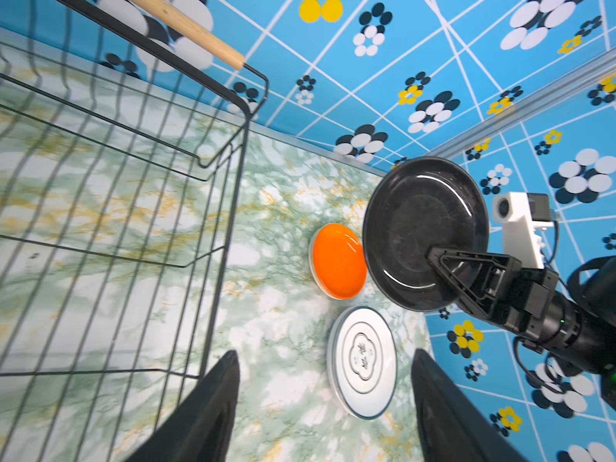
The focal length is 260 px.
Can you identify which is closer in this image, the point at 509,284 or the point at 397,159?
the point at 509,284

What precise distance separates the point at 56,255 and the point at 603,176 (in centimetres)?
93.9

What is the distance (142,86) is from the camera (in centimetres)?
43.1

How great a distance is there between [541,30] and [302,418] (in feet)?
2.508

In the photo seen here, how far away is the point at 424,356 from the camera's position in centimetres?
8.4

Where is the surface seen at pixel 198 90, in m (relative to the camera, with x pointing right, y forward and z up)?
(-0.204, 0.485, 0.249)

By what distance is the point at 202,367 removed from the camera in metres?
0.246

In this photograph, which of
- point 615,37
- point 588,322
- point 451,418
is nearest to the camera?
point 451,418

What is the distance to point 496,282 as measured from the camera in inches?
9.92

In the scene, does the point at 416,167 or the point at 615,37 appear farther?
the point at 615,37

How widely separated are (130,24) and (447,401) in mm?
528

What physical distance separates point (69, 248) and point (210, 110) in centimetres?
30.9

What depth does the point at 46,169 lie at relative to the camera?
332mm

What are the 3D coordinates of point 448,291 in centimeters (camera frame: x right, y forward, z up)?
(15.7, 28.2, -6.2)

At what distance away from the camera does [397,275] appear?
0.282m

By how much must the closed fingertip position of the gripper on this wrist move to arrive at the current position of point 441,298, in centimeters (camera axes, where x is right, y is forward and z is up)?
(14.1, 18.1, -2.4)

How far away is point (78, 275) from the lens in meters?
0.326

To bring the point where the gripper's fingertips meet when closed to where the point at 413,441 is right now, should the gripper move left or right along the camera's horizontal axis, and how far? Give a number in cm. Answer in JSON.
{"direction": "right", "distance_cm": 1.8}

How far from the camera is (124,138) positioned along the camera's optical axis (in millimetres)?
391

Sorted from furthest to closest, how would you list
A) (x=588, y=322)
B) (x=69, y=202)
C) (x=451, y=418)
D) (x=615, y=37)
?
(x=615, y=37)
(x=69, y=202)
(x=588, y=322)
(x=451, y=418)

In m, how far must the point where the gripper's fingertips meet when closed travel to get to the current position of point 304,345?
0.410

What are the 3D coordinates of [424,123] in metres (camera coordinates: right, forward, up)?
(0.308, 0.647, 0.265)

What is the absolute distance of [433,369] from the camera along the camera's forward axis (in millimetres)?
78

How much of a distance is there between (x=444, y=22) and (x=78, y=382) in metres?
0.681

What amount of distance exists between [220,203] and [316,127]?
0.998ft

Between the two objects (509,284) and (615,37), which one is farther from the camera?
(615,37)

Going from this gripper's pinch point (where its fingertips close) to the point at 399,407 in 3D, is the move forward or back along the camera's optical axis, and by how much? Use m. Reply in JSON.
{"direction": "back", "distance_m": 0.030}
